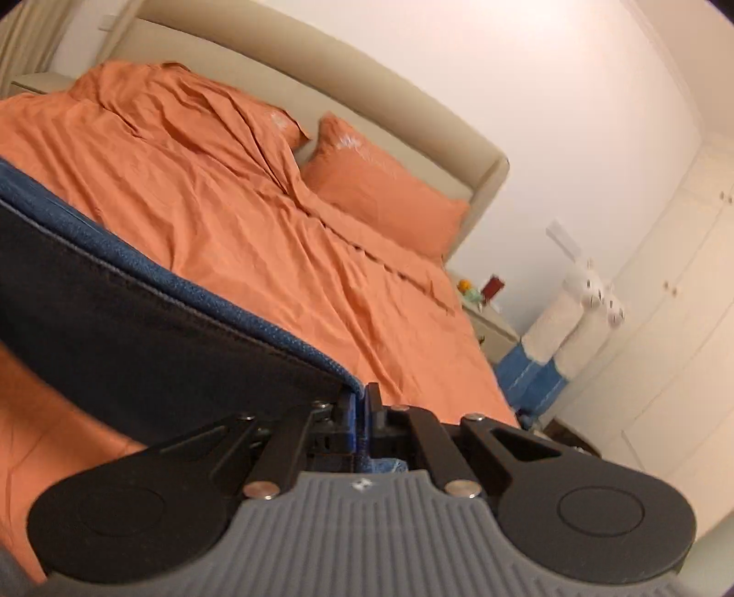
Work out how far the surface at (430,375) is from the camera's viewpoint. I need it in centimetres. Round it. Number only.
66
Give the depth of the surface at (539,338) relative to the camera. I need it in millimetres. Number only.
1597
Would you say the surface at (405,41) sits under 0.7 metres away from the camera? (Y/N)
N
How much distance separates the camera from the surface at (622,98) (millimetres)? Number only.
1264
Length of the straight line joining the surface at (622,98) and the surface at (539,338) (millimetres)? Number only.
1531
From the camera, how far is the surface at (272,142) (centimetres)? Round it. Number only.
98
